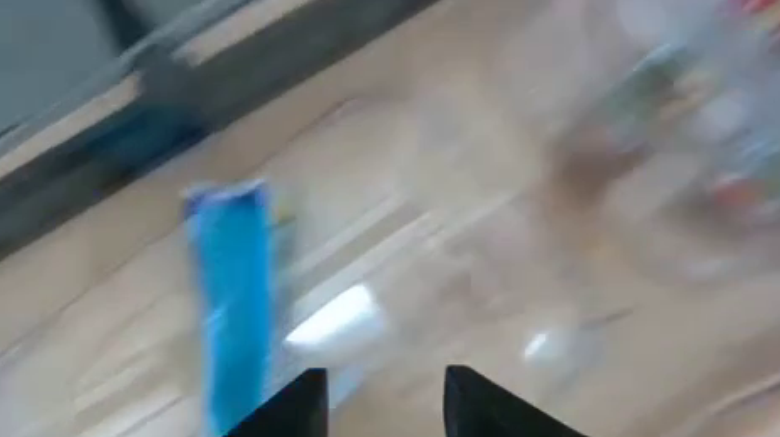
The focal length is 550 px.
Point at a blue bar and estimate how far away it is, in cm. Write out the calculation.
Pixel: (233, 307)
Endpoints: (204, 312), (278, 305)
Size in the image = sqrt((278 - 204)^2 + (312 - 305)^2) = 74 px
True size ≈ 3.0 cm
Distance from the camera = focal length * true size / size in the image = 550 * 3.0 / 74 = 22.3 cm
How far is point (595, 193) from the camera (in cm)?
22.9
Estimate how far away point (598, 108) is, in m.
0.24
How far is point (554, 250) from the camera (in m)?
0.23
